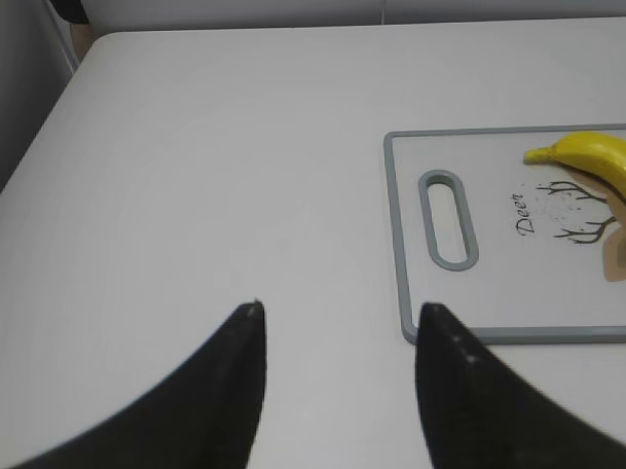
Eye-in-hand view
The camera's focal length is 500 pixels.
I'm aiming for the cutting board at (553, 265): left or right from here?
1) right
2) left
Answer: 1)
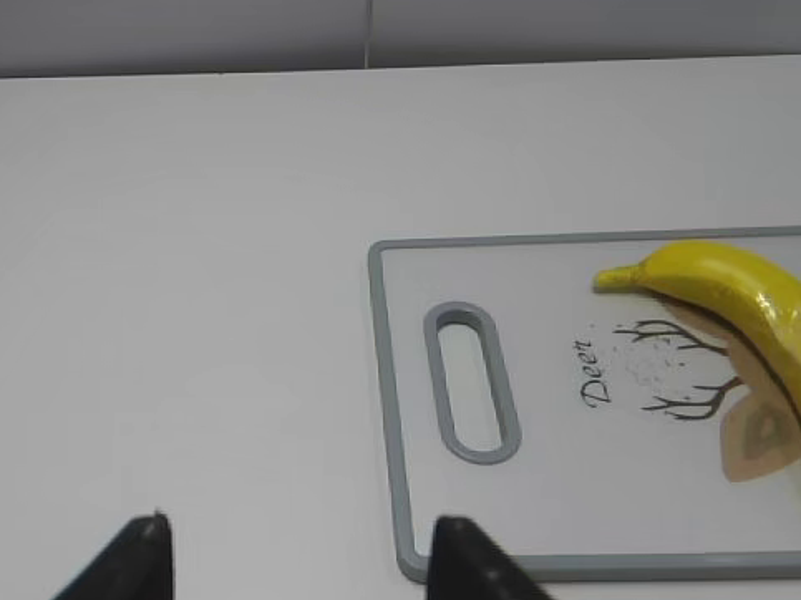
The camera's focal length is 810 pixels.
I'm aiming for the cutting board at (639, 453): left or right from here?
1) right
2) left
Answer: 1)
